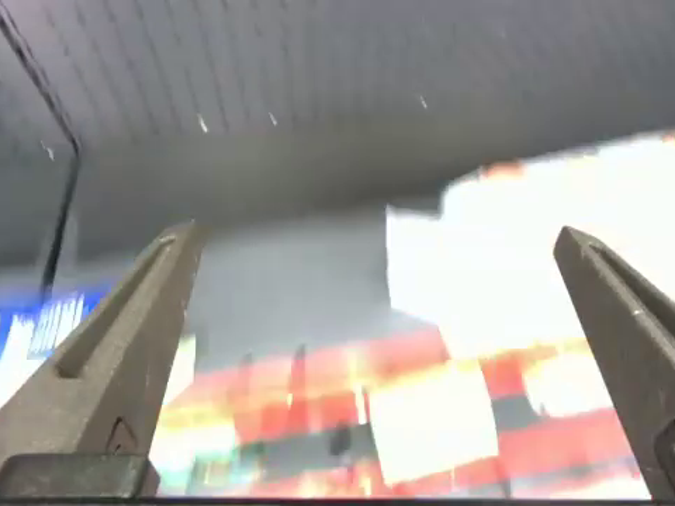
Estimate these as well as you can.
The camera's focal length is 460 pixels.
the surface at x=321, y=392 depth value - 34.5 cm
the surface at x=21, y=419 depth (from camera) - 6.5 cm
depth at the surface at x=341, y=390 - 34.6 cm
